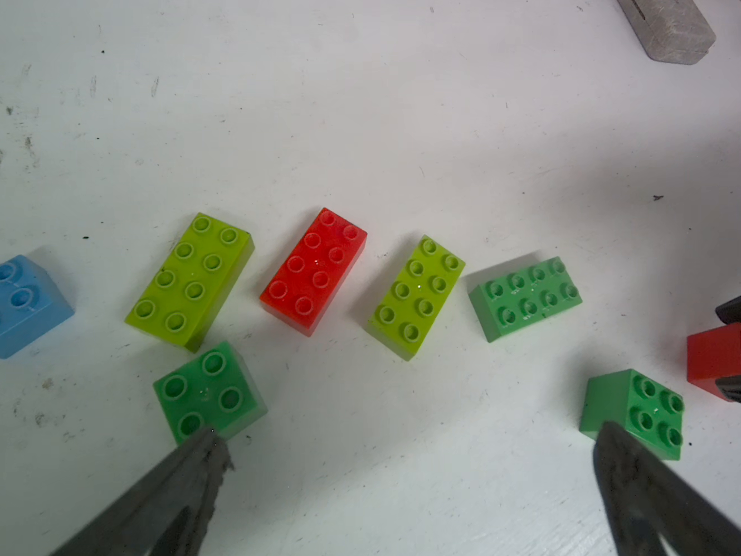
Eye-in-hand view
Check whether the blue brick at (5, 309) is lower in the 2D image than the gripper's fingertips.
No.
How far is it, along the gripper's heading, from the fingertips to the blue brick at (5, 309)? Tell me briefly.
Still 7.7 centimetres.
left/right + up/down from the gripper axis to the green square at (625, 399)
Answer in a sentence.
It's 11.5 centimetres right and 7.8 centimetres down in the gripper's frame.
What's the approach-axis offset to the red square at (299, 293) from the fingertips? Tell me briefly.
10.8 centimetres in the pointing direction.
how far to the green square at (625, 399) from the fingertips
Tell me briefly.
roughly 15.9 centimetres
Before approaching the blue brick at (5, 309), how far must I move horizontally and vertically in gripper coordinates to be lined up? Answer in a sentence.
It's 18.8 centimetres left and 2.1 centimetres down in the gripper's frame.
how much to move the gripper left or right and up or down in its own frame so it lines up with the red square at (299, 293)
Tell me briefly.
Shift 6.1 centimetres left and 3.4 centimetres down.
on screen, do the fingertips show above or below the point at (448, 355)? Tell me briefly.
The fingertips appear below the point at (448, 355) in the image.
